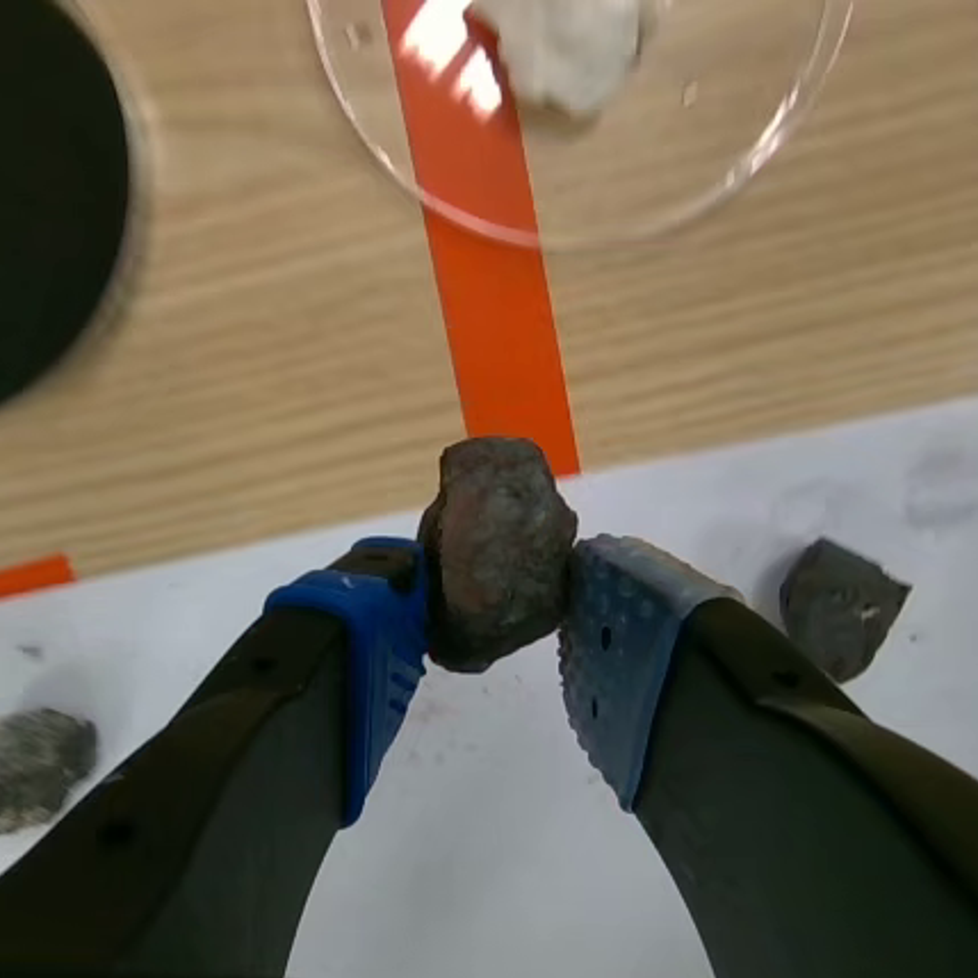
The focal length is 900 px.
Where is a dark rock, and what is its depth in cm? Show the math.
Position in the image: (842, 605)
Opposite edges: (782, 579), (883, 638)
Size in the image = sqrt((883 - 782)^2 + (638 - 579)^2) = 117 px
Real size ≈ 2.1 cm
Distance = focal length * real size / size in the image = 900 * 2.1 / 117 = 16.2 cm
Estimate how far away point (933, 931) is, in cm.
7.0
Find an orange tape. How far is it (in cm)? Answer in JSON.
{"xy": [489, 318], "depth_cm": 16.8}
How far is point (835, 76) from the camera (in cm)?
15.9
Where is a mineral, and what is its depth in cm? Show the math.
Position in the image: (498, 543)
Opposite edges: (498, 438), (498, 659)
Size in the image = 659 - 438 = 221 px
Real size ≈ 3.5 cm
Distance = focal length * real size / size in the image = 900 * 3.5 / 221 = 14.3 cm
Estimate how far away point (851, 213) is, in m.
0.164
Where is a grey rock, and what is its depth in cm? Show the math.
Position in the image: (23, 769)
Opposite edges: (19, 832), (31, 707)
Size in the image = sqrt((31 - 19)^2 + (832 - 707)^2) = 126 px
Real size ≈ 2.5 cm
Distance = focal length * real size / size in the image = 900 * 2.5 / 126 = 17.9 cm
